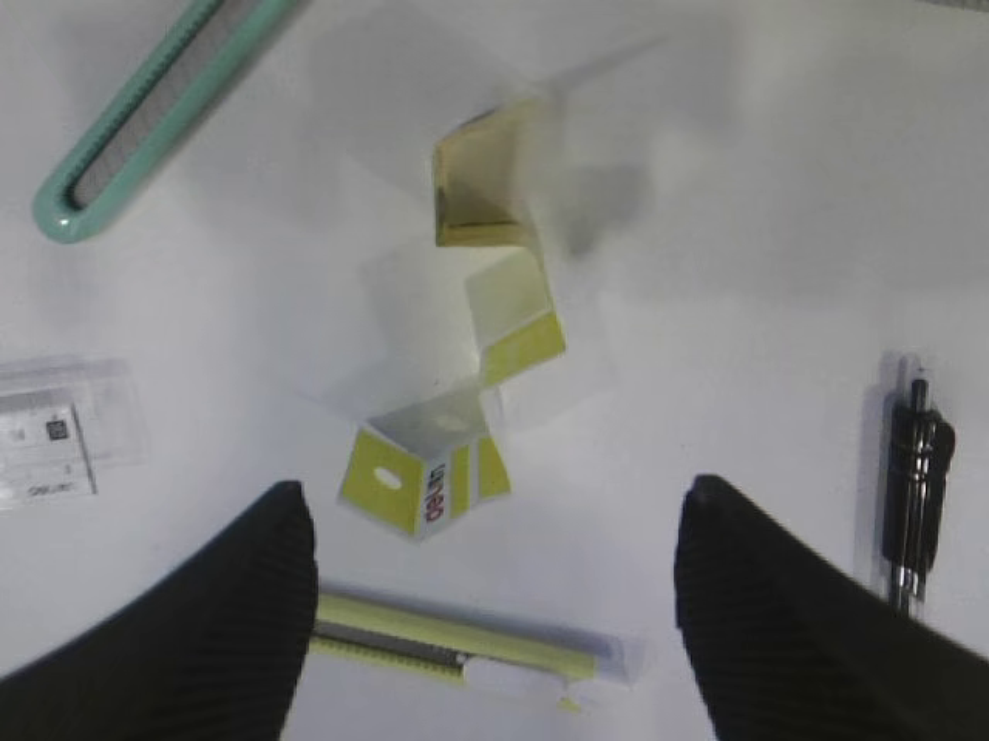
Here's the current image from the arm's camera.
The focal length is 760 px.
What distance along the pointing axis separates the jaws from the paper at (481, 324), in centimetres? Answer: 8 centimetres
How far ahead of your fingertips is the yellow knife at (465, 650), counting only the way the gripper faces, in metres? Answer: 0.06 metres
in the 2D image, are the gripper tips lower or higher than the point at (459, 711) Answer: higher
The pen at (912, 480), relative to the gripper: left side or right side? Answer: right
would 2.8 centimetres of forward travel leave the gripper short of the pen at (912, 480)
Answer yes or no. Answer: yes
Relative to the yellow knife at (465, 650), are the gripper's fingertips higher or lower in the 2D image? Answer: higher
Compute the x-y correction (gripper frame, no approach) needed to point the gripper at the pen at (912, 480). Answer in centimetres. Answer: right by 11 centimetres / down by 4 centimetres
